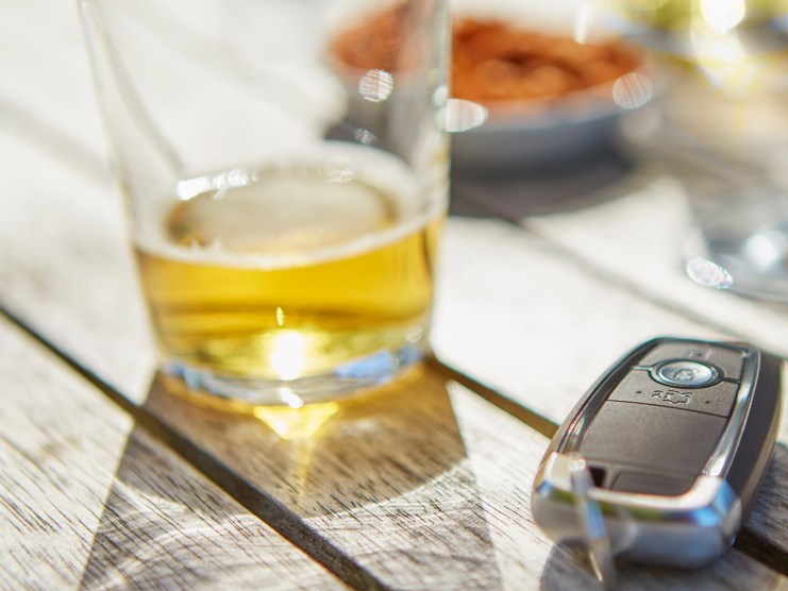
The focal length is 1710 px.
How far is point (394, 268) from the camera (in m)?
0.404
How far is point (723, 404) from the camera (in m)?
0.348
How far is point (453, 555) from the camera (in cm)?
34.8
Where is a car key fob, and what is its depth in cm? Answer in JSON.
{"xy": [664, 453], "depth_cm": 33.3}
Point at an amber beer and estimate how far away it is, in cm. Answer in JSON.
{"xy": [292, 268], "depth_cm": 39.2}
